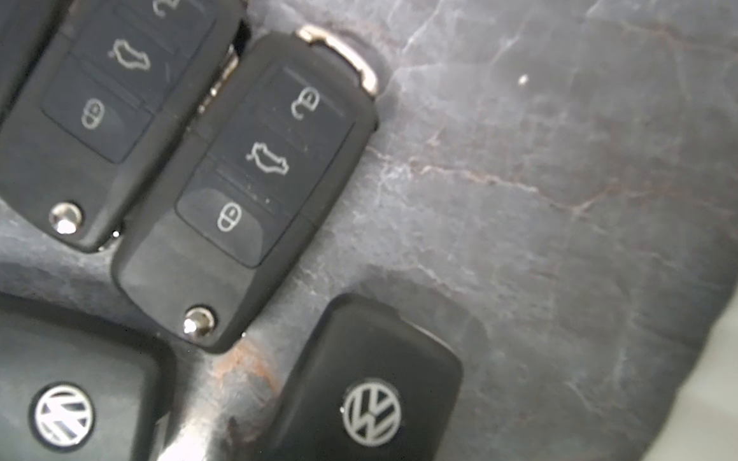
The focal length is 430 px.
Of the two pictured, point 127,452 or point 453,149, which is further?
point 453,149

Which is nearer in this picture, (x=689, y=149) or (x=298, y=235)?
(x=298, y=235)

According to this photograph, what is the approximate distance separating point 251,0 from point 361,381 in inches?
3.42

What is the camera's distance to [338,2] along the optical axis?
0.344 ft

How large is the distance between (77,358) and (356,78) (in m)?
0.086

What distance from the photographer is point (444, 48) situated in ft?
0.352

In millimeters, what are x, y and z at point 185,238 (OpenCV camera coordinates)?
(-38, 2, 83)

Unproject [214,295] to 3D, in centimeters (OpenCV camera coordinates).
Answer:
(-3.2, 1.2, 8.4)

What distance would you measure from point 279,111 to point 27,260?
2.88 inches

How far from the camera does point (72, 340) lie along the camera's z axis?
82mm

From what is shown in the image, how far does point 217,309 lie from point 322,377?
25 mm

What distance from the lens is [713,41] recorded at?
0.113 metres

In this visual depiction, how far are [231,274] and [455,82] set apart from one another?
0.222 feet

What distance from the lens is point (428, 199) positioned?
10.6 centimetres

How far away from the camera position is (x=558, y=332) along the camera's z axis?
0.108m

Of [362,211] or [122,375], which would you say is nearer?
[122,375]

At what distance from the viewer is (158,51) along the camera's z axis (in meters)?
0.085

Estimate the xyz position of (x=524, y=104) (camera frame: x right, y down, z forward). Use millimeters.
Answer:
(36, -28, 109)

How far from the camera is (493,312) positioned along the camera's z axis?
4.20 inches

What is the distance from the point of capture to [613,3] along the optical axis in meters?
0.111

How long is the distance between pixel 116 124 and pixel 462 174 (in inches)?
3.09
